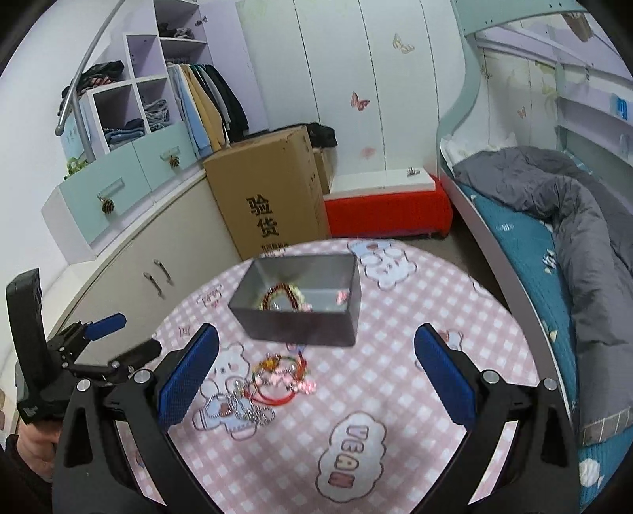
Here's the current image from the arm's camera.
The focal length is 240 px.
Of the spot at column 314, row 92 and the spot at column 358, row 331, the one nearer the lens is the spot at column 358, row 331.
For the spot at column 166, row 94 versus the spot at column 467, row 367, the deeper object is the spot at column 166, row 94.
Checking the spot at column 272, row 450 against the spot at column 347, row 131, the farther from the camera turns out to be the spot at column 347, row 131.
